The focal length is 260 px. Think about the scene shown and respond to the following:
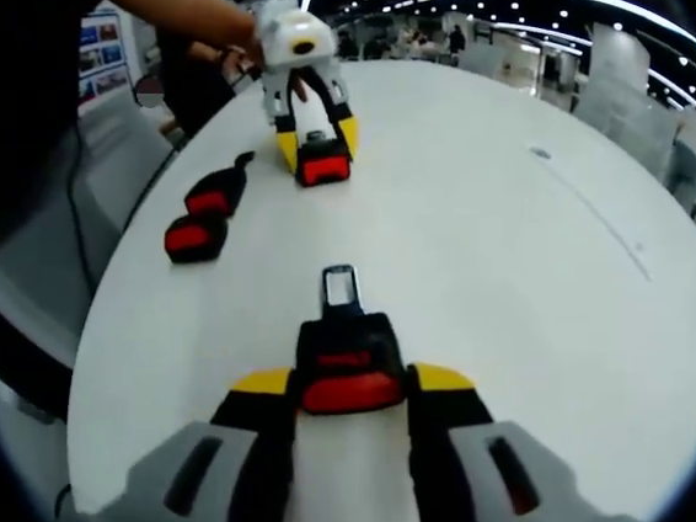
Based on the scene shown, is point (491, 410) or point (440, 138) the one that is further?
point (440, 138)

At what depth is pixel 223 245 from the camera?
19.8 centimetres

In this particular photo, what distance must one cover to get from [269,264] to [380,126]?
296mm

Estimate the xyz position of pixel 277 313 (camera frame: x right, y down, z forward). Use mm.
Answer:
(-44, 33, 158)

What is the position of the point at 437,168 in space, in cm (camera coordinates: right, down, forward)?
(10.0, -10.3, 26.5)

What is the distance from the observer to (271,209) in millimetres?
231

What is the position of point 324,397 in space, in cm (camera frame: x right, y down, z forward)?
(-1.0, 5.9, 10.1)

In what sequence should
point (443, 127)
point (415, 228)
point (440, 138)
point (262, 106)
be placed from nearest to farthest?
point (415, 228) → point (440, 138) → point (443, 127) → point (262, 106)

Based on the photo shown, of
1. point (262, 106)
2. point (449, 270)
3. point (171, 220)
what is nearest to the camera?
point (449, 270)

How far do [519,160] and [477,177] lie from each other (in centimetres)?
11.0

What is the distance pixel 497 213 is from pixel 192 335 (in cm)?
26.5

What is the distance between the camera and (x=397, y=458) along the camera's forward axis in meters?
0.096

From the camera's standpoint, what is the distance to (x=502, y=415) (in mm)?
102

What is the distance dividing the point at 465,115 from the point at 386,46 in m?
5.817

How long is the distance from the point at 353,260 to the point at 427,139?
0.790 ft

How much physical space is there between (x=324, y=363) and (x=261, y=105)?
26.65 inches

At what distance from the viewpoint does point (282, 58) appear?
19.6cm

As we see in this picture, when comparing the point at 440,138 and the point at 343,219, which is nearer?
the point at 343,219

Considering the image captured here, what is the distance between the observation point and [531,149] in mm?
312

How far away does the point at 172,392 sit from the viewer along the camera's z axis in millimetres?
119

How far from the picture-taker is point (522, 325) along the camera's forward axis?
0.135m

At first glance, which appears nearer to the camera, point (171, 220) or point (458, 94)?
point (171, 220)

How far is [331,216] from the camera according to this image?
0.713 ft
